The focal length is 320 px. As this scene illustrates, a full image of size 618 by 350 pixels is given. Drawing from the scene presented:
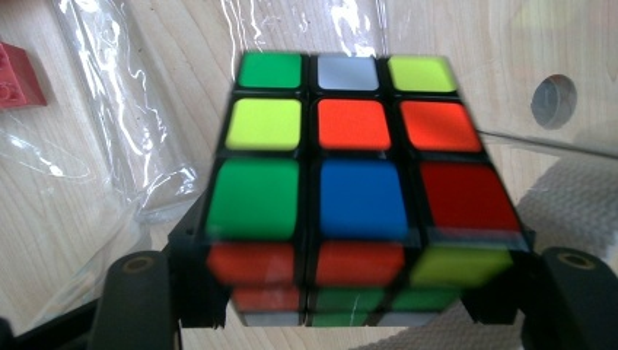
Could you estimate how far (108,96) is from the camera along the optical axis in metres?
0.189

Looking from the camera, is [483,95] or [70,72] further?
[483,95]

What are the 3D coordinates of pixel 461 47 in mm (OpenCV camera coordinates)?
(117, -99, 241)

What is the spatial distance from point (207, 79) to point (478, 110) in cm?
21.0

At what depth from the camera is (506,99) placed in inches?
10.26

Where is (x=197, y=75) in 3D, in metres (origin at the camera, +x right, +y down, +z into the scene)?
(-0.070, -0.064, 0.199)

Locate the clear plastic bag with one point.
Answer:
(137, 131)

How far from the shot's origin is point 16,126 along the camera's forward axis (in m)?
0.181

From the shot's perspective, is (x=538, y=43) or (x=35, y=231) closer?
(x=35, y=231)

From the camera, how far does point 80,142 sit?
0.191 m

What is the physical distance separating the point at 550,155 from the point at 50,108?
1.261 ft

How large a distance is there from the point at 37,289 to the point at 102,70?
0.146 meters

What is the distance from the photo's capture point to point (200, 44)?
0.196 m

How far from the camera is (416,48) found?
0.761 feet

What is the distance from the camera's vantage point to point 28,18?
6.79 inches

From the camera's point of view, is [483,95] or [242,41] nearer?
[242,41]

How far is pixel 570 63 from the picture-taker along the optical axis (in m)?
0.269

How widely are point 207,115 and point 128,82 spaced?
49 mm
